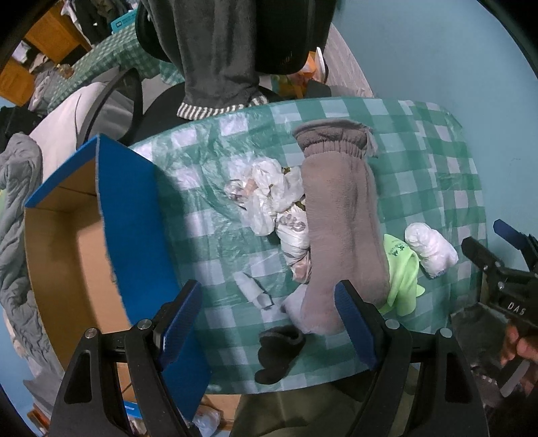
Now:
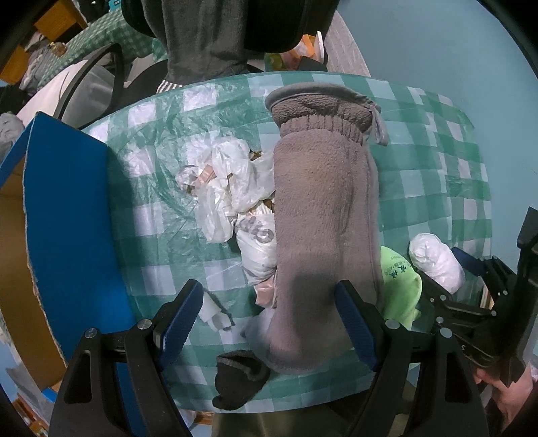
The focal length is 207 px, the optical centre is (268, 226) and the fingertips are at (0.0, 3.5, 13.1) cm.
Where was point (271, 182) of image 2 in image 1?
[300, 189]
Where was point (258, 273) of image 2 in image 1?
[295, 254]
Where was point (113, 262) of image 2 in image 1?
[167, 261]
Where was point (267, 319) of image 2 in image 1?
[302, 293]
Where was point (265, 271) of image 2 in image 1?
[301, 252]
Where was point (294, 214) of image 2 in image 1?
[318, 211]
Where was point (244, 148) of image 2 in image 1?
[277, 165]
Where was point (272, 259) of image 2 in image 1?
[306, 242]
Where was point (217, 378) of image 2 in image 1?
[260, 351]
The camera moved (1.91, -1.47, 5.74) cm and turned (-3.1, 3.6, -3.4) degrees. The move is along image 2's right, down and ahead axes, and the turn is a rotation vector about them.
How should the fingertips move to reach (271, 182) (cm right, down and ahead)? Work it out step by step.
Same point in image 1: (300, 189)
Lens distortion: small
Without the rotation = (300, 189) rotated by (3.1, -3.6, 3.4) degrees = (290, 179)
Parallax in x = 290 - 271 = 19 px
Pixels from centre = 290 - 268 = 22 px
Depth = (focal length × move right - pixels from centre × move ahead) / parallax = (207 × 1.91 - 22 × 5.74) / 19 = (395.37 - 126.28) / 19 = 269.09 / 19 = 14.2 cm
Right of the camera = (x - centre x) × depth / focal length = (271 - 268) × 14.2 / 207 = 0.2 cm
Down from the camera = (y - centre y) × depth / focal length = (182 - 226) × 14.2 / 207 = -3.0 cm
From the fingertips = (right, down, depth) - fingertips = (0.2, -3.0, 14.2) - (0.0, 3.5, 13.1) = (0.2, -6.5, 1.1) cm
Would the fingertips close on that exact spot? no
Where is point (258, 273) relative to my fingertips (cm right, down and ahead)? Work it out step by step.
Same point in image 1: (295, 254)
Lens distortion: small
Without the rotation = (295, 254) rotated by (3.1, -3.6, 3.4) degrees = (280, 244)
Parallax in y = 244 - 273 = -29 px
Pixels from centre = 244 - 226 = 18 px
Depth = (focal length × move down - pixels from centre × move ahead) / parallax = (207 × (-1.47) - 18 × 5.74) / (-29) = (-304.29 - 103.32) / (-29) = -407.61 / (-29) = 14.1 cm
Right of the camera = (x - centre x) × depth / focal length = (258 - 268) × 14.1 / 207 = -0.7 cm
Down from the camera = (y - centre y) × depth / focal length = (273 - 226) × 14.1 / 207 = 3.2 cm
From the fingertips = (right, down, depth) - fingertips = (-0.7, 3.2, 14.1) - (0.0, 3.5, 13.1) = (-0.7, -0.3, 1.0) cm
Would the fingertips close on that exact spot? maybe
